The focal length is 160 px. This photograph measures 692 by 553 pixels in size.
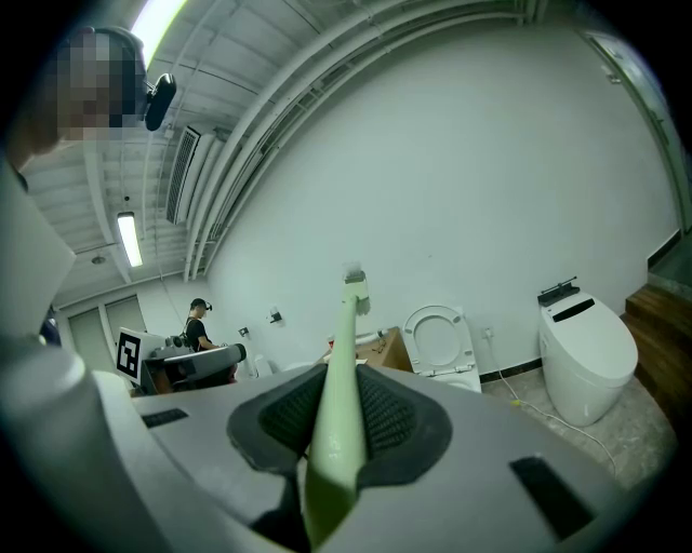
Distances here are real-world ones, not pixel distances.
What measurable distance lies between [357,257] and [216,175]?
154.0 cm

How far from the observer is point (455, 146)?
0.705m

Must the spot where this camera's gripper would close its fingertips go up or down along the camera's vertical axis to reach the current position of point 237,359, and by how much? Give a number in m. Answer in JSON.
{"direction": "down", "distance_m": 0.049}

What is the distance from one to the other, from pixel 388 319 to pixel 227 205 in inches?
88.34

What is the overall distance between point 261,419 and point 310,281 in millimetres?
1443

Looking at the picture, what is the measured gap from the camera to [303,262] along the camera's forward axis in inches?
57.28

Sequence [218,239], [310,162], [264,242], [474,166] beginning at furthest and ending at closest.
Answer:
[218,239], [264,242], [310,162], [474,166]

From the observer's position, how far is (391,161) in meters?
0.916

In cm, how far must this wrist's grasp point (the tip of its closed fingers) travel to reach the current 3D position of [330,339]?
94.5

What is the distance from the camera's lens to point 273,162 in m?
1.388

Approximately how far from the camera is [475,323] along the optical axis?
2.882 feet

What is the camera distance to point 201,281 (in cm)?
268.8

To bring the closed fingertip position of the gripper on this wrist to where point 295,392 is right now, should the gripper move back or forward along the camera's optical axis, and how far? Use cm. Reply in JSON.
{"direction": "back", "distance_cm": 3.2}

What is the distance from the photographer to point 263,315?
197.7 centimetres

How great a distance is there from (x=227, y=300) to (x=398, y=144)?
3.152 meters

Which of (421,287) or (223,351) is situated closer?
(223,351)

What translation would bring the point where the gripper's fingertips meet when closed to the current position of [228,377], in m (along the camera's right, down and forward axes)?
(-0.162, 0.084, 0.080)

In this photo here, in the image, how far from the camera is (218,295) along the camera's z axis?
264.3cm

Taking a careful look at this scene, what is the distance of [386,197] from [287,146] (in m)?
1.175

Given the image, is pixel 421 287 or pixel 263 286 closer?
pixel 421 287

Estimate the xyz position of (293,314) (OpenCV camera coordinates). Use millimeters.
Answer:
(-555, 340, 1674)

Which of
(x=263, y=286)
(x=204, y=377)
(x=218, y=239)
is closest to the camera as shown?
(x=204, y=377)

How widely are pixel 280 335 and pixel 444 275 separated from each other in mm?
1850

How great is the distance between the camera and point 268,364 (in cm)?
208.1

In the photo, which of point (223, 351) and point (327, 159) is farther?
point (327, 159)

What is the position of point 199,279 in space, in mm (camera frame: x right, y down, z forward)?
(-2970, -78, 2663)

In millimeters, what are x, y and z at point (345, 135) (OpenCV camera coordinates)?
(-2, -1141, 1008)
